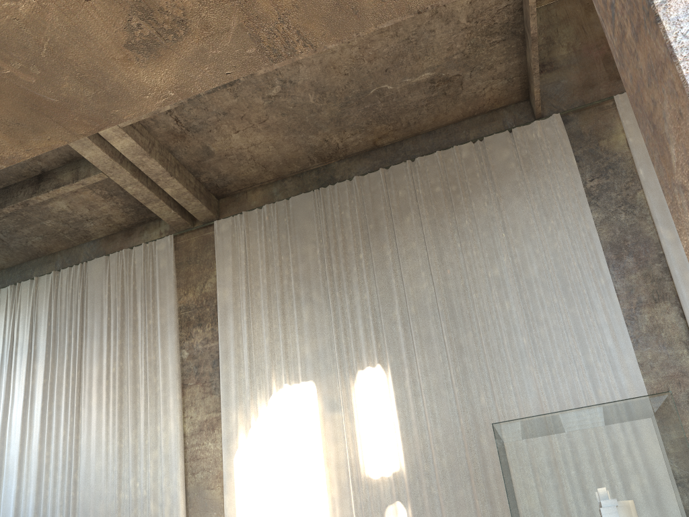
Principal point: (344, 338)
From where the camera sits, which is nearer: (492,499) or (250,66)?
(250,66)

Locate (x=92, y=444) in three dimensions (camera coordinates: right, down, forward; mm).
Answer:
(-5460, 2299, 12814)

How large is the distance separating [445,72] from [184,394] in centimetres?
828

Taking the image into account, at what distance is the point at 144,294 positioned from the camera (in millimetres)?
13587

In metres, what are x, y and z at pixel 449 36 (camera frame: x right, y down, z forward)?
(1.84, -5.27, 10.31)

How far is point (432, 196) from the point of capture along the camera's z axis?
11861mm

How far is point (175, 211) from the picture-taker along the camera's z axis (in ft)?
43.7

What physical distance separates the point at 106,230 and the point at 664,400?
4664cm

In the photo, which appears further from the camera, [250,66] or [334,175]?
[334,175]

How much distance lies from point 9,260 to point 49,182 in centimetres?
423

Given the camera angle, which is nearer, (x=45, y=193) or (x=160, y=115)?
(x=160, y=115)

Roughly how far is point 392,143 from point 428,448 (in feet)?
21.7

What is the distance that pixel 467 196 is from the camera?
38.2 ft

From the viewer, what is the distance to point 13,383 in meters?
14.1

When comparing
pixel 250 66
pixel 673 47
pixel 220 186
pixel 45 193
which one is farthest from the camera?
pixel 220 186

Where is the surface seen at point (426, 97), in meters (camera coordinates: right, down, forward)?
(1.61, -4.73, 11.64)

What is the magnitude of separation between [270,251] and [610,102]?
290 inches

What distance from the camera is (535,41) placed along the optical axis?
9912 millimetres

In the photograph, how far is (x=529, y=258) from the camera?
1081 centimetres

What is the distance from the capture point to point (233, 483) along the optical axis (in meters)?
11.4

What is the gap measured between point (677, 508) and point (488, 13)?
51.4 m

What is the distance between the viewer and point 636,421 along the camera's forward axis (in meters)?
53.2

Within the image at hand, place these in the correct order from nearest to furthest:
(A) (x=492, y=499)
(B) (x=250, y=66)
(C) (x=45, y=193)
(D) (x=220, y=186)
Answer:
(B) (x=250, y=66)
(A) (x=492, y=499)
(C) (x=45, y=193)
(D) (x=220, y=186)
